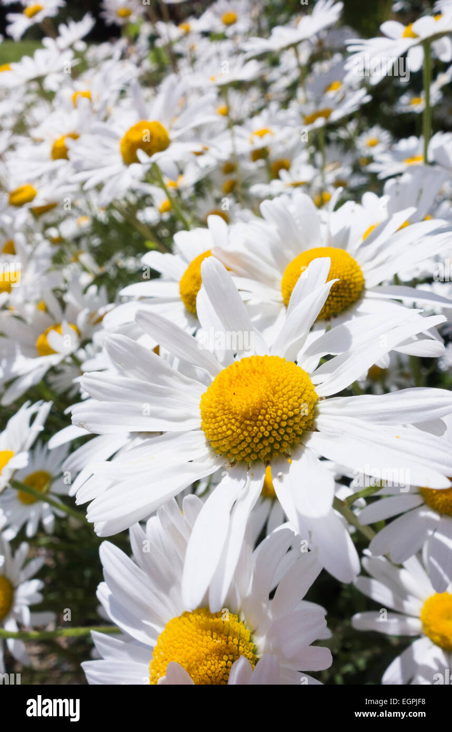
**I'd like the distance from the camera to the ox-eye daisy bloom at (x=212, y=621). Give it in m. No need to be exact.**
Approximately 0.16 metres

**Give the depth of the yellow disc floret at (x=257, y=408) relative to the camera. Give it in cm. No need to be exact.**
Approximately 15 centimetres

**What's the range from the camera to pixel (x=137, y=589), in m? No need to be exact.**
Approximately 0.17 metres

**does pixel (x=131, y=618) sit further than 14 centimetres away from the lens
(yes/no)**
Yes

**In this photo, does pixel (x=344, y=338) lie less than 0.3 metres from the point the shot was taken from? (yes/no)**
Yes

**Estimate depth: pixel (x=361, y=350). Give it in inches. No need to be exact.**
Approximately 6 inches

